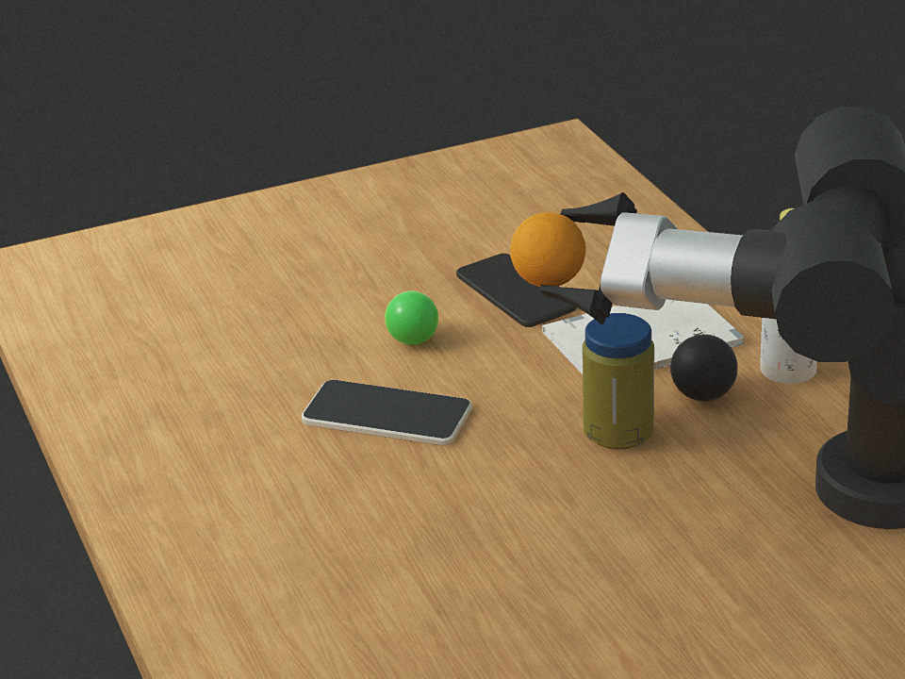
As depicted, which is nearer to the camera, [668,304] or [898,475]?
[898,475]

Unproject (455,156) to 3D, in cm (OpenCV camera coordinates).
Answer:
(0.4, -22.8, 251.3)

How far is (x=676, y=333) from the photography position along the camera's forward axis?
83.14 inches

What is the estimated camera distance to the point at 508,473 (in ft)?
6.314

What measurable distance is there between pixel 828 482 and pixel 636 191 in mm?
660

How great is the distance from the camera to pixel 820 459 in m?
1.862

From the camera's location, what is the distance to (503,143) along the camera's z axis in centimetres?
253.6

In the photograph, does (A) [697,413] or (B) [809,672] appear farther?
(A) [697,413]

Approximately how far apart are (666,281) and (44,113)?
2871 mm

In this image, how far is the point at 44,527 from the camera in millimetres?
3038

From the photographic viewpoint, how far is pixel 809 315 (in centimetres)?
159.3

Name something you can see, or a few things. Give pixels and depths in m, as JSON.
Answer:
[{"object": "phone", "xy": [512, 291], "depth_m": 2.203}]

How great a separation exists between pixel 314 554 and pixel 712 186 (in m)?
2.208

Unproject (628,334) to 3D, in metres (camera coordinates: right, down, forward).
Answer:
(0.166, -0.005, 1.904)

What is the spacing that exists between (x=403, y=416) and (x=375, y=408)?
3.2cm

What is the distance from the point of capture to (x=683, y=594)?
5.767ft

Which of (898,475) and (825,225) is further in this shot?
(898,475)

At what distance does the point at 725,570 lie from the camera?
1.784 m
